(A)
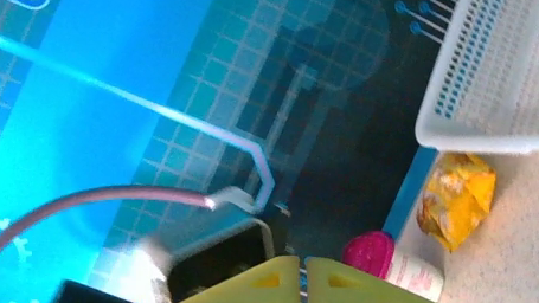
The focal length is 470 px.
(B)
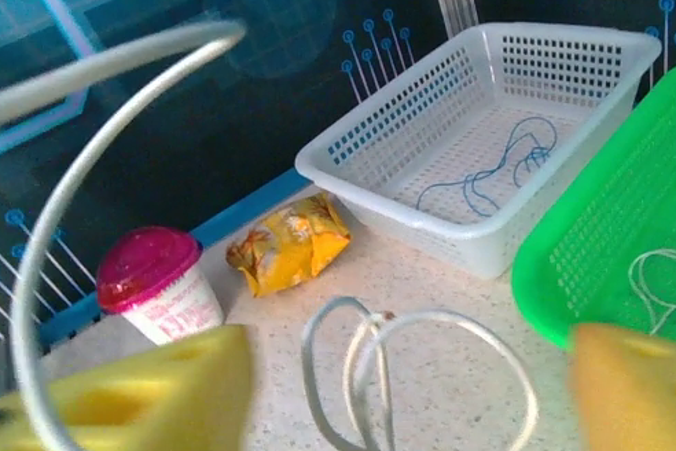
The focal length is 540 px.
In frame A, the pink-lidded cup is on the right.
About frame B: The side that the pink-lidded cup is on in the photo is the left.
